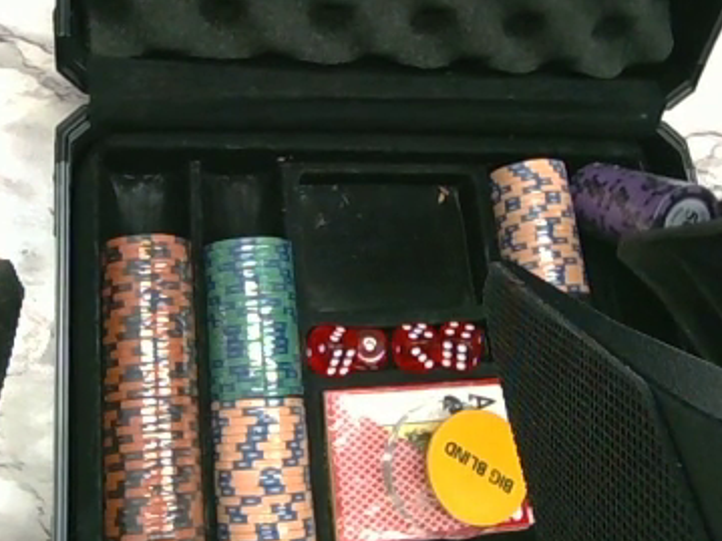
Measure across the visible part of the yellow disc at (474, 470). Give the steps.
True size ≈ 4.7 cm
Edge pixels: (460, 413), (488, 526)
Size in pixels = √((488 - 460)² + (526 - 413)²) = 116 px
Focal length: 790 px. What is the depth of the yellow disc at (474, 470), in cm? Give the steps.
Depth = focal length · true size / size in pixels = 790 · 4.7 / 116 = 32.0 cm
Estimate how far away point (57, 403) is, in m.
0.293
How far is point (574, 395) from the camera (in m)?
0.104
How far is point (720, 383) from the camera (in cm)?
8.8
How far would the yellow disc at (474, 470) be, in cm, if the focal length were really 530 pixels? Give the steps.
Depth = focal length · true size / size in pixels = 530 · 4.7 / 116 = 21.5 cm
